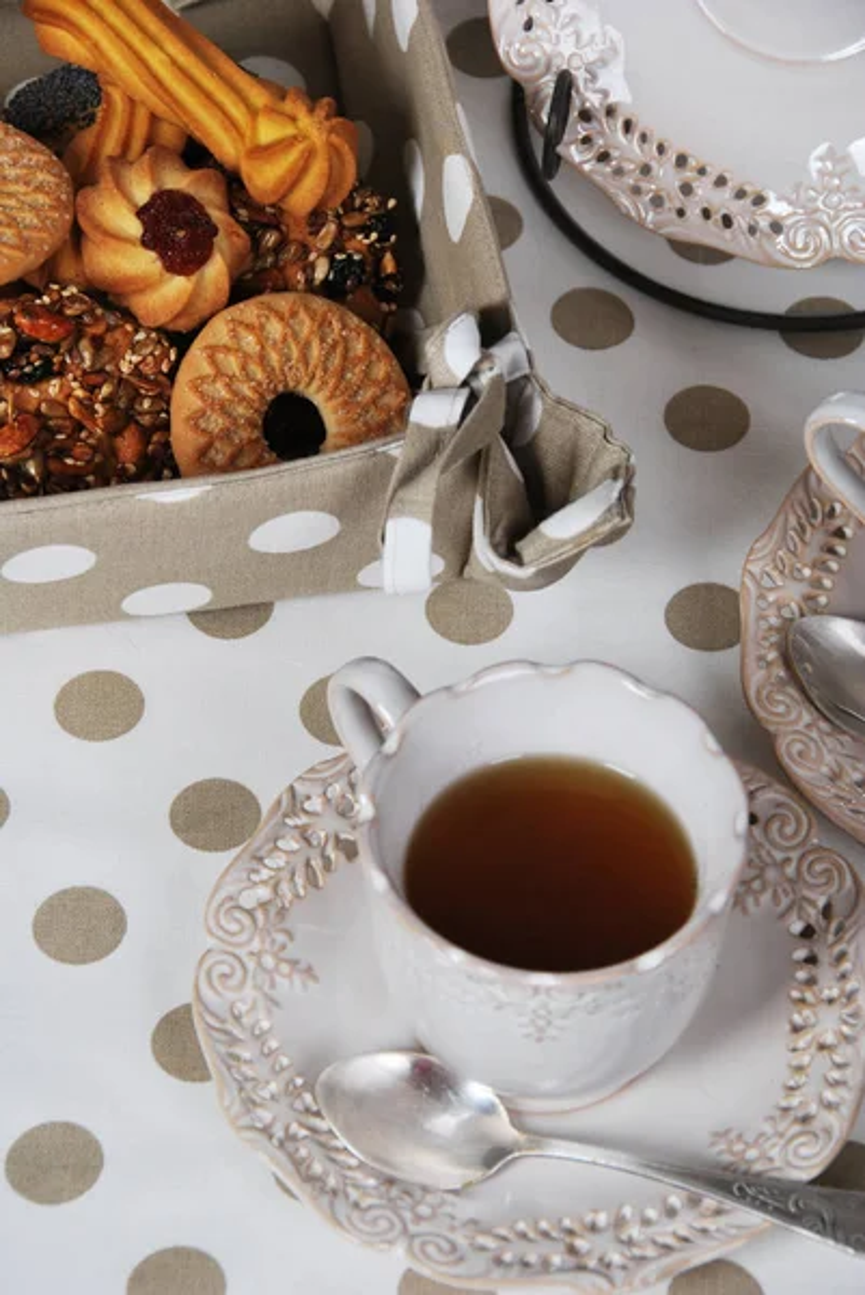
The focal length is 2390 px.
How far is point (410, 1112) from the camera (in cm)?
51.2
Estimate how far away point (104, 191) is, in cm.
62.3
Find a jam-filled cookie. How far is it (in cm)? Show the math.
Position in the image: (162, 238)
Opposite edges: (108, 160), (210, 316)
Size in pixels = sqrt((210 - 108)**2 + (316 - 160)**2) = 186 px
True size ~ 4.8 cm
Depth = focal length * true size / size in pixels = 2390 * 4.8 / 186 = 61.7 cm
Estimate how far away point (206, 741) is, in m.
0.59
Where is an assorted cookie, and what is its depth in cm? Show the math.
Position in the image: (290, 376)
Opposite edges: (171, 413), (395, 359)
Size in pixels = sqrt((395 - 171)**2 + (413 - 359)**2) = 230 px
True size ~ 5.8 cm
Depth = focal length * true size / size in pixels = 2390 * 5.8 / 230 = 60.3 cm
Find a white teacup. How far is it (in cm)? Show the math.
Position in the image: (507, 1000)
Opposite edges: (482, 672), (602, 1095)
Size in pixels = sqrt((602 - 482)**2 + (1095 - 672)**2) = 440 px
True size ~ 9.2 cm
Depth = focal length * true size / size in pixels = 2390 * 9.2 / 440 = 50.0 cm
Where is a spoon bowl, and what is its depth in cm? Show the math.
Position in the image: (423, 1110)
Opposite edges: (318, 1082), (512, 1153)
Size in pixels = sqrt((512 - 318)**2 + (1153 - 1082)**2) = 207 px
True size ~ 4.4 cm
Depth = focal length * true size / size in pixels = 2390 * 4.4 / 207 = 50.8 cm
